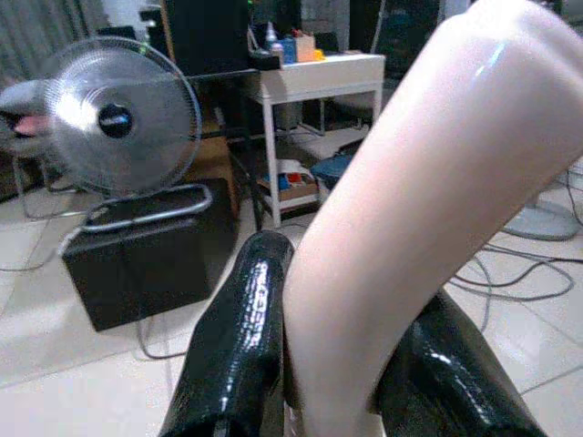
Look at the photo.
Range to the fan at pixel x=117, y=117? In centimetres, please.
96.3

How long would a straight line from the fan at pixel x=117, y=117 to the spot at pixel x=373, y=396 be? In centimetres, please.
105.4

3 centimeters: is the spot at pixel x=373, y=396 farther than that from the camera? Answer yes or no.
Yes.

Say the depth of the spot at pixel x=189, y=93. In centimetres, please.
100.3

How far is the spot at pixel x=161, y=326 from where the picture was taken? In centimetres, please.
107.6

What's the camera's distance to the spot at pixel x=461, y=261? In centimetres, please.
6.1

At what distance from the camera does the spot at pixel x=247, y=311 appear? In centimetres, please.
6.0

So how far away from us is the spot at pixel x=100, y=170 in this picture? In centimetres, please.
98.7

